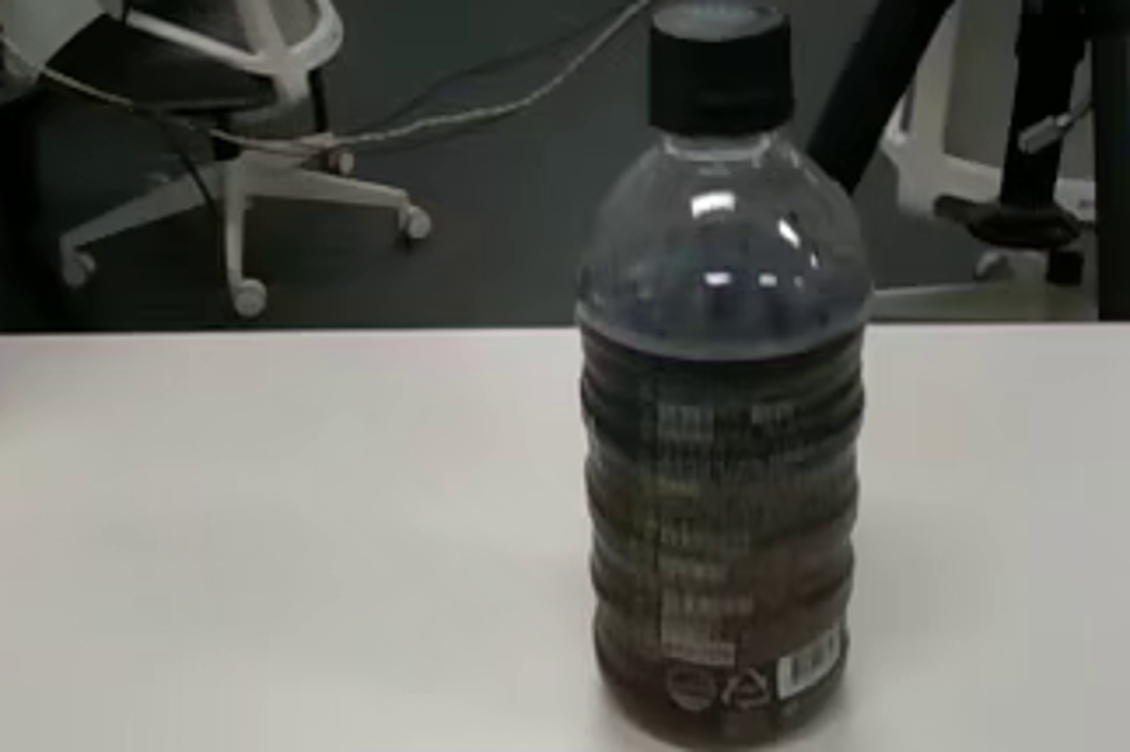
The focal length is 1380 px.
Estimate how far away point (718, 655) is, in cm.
33.9
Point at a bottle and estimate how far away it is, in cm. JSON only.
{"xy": [718, 316], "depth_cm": 29.1}
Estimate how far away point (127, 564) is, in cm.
44.7
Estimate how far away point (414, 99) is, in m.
3.392
